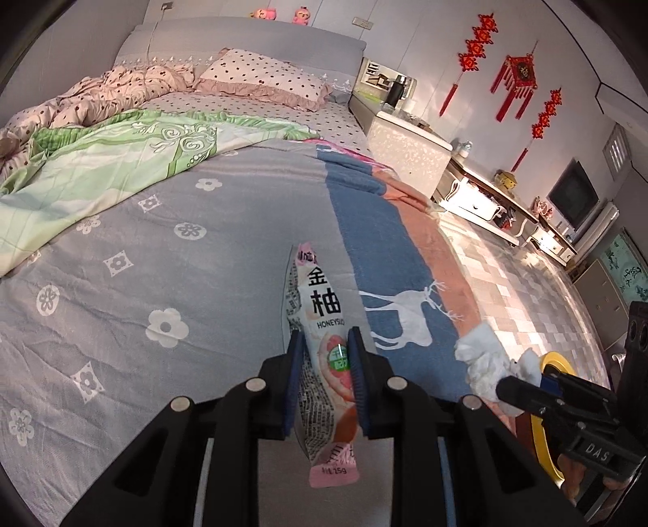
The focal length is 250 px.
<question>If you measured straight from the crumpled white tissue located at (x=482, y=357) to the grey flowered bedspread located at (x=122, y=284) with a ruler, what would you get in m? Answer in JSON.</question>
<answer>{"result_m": 0.354}</answer>
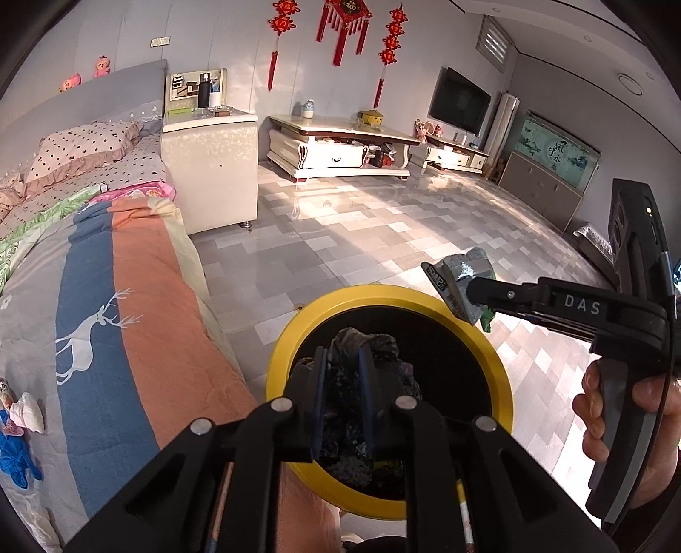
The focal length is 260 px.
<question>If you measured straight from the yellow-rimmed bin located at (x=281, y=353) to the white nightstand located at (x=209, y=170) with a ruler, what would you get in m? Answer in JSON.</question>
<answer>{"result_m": 1.091}</answer>
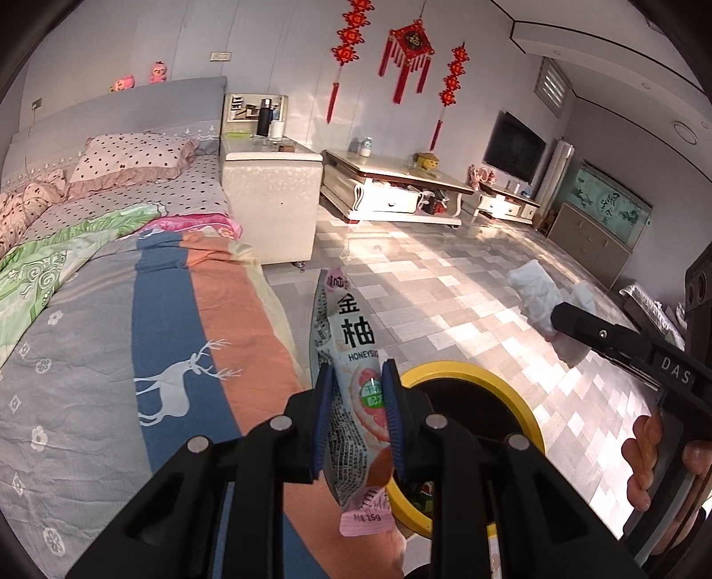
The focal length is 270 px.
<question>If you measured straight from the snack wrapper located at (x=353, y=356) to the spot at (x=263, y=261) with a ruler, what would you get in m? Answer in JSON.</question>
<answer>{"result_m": 1.302}</answer>
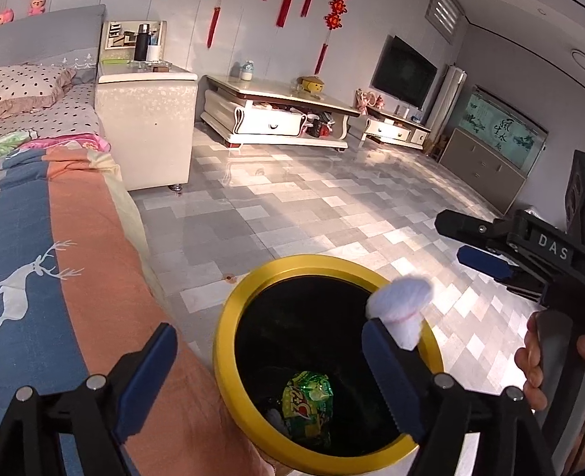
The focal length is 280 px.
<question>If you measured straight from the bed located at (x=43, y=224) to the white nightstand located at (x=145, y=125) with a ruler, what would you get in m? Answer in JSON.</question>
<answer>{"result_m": 0.898}</answer>
